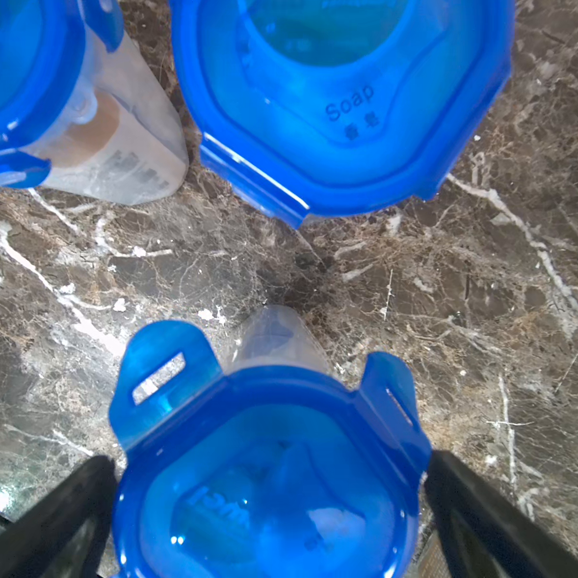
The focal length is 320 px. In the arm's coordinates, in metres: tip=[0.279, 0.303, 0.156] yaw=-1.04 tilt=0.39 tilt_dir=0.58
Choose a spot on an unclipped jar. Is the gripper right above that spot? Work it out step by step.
Unclipped jar: pixel (270, 511)
Going straight down, the gripper lands at: (272, 471)
Error right in the image: about 0.000 m
Error up in the image: about -0.004 m
Image right, in the arm's axes = (cos(yaw), sin(yaw)) = (cos(-1.04), sin(-1.04)) = (0.506, -0.862)
Image up, in the arm's axes = (-sin(yaw), cos(yaw)) = (0.862, 0.506)
Move = error right * image right + error up * image up = 0.000 * (0.506, -0.862) + (-0.004) * (0.862, 0.506) = (-0.003, -0.002) m
New position = tip + move = (0.279, 0.303) + (-0.003, -0.002) = (0.276, 0.301) m
Distance to move = sqrt((-0.003)^2 + (-0.002)^2) = 0.004 m
Lined up (within 0.02 m)? 0.004 < 0.02, so yes
